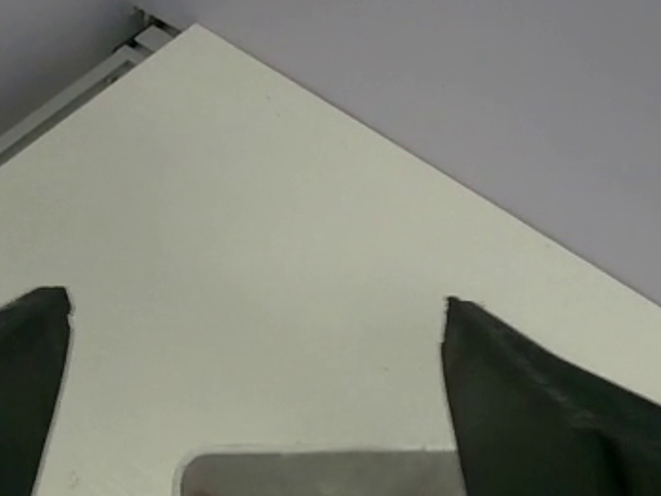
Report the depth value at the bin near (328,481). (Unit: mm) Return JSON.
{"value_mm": 229}
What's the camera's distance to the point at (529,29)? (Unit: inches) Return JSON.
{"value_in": 15.1}
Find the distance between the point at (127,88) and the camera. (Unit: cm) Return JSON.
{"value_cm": 46.5}
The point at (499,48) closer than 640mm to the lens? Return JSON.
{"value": true}
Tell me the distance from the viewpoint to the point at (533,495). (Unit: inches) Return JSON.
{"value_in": 3.9}
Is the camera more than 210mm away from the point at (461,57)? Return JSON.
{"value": true}
